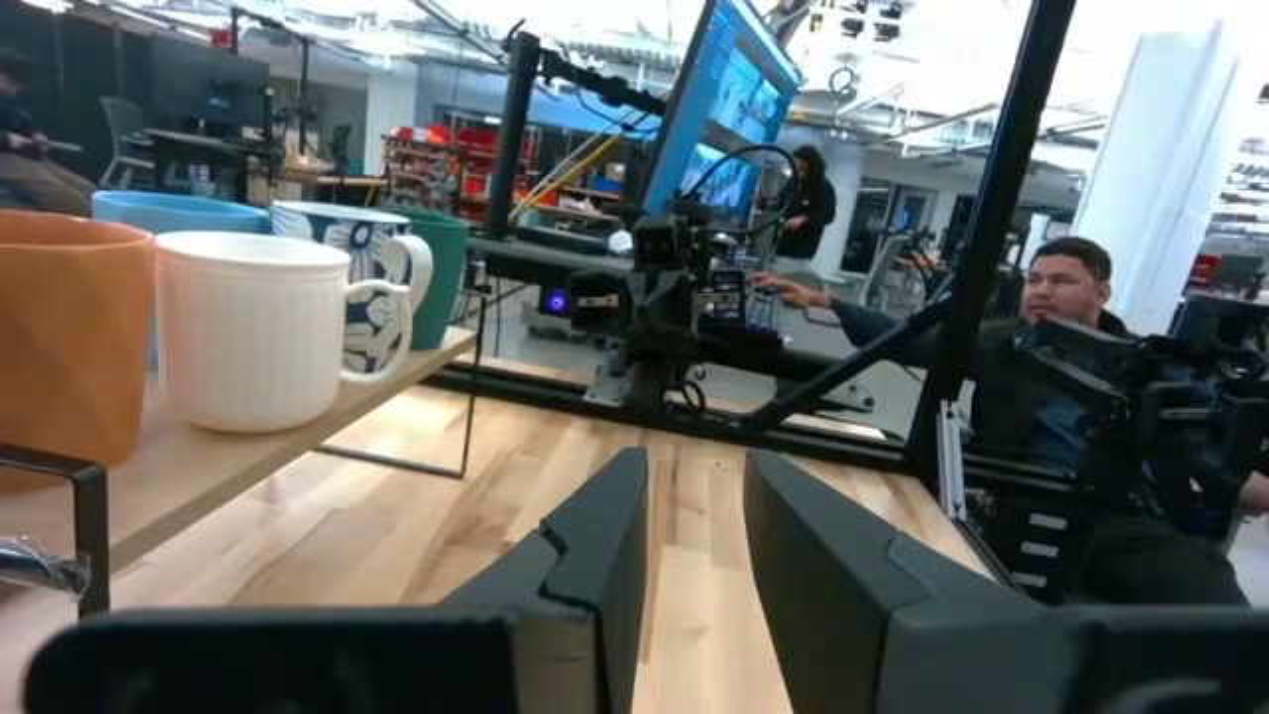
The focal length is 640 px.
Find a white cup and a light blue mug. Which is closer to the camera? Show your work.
White cup: at (252, 288), depth ≈ 28.7 cm
Light blue mug: at (151, 211), depth ≈ 34.4 cm
Compare the depths: 28.7 < 34.4
Closer: white cup
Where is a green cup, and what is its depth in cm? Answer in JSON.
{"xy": [443, 231], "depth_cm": 48.2}
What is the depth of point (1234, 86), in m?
3.028
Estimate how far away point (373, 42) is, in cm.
386.9
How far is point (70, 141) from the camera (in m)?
3.369
